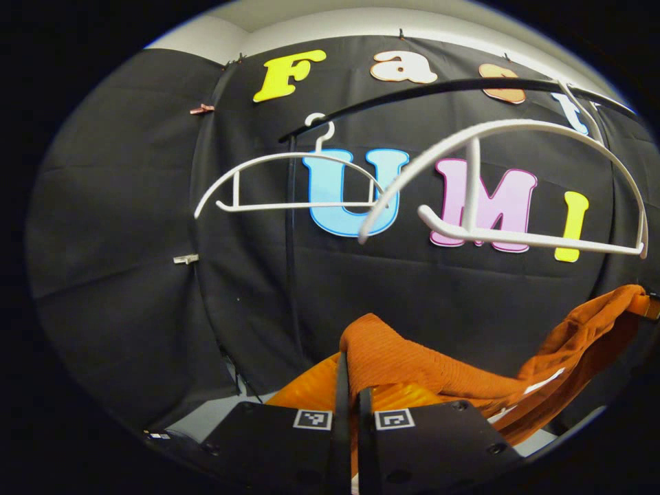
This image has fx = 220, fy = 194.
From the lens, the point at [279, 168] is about 68.6 cm away.
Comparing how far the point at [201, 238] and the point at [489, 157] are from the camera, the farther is the point at [201, 238].
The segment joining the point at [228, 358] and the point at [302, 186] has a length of 97.8 cm.
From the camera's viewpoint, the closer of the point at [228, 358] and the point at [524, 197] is the point at [524, 197].
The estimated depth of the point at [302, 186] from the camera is 66.8 cm.
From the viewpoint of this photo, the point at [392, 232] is 61.0 cm away.
